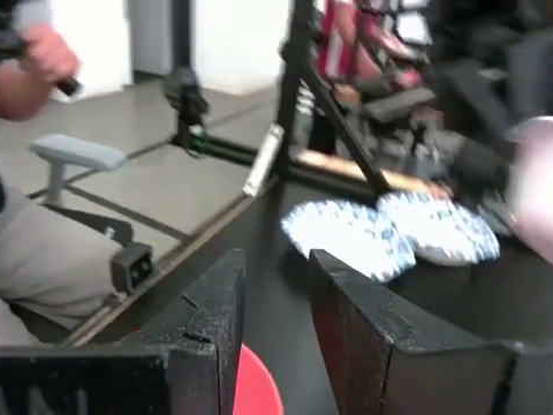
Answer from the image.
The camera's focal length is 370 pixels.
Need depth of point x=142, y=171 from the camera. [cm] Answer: 306.3 centimeters.
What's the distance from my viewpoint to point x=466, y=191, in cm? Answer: 68.7 centimeters.
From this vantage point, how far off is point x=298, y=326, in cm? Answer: 44.6 centimeters.
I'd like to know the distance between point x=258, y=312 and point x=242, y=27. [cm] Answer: 493.5 centimeters.
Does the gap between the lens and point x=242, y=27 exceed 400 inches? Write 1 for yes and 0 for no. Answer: 0
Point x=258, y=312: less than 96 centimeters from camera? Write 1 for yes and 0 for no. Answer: 1
